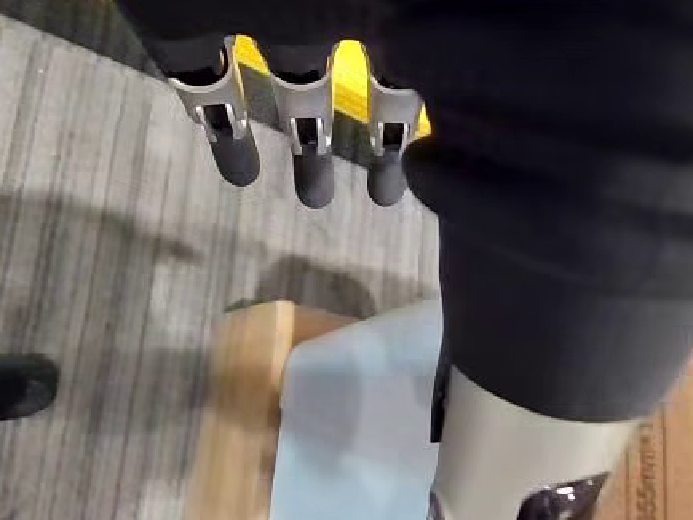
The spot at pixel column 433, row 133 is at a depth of 70 millimeters.
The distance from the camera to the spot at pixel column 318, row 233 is 714 millimeters.
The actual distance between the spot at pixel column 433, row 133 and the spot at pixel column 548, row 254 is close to 25 millimeters.
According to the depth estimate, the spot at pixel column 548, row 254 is 59 millimeters from the camera.
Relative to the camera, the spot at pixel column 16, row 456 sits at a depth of 522 millimeters.
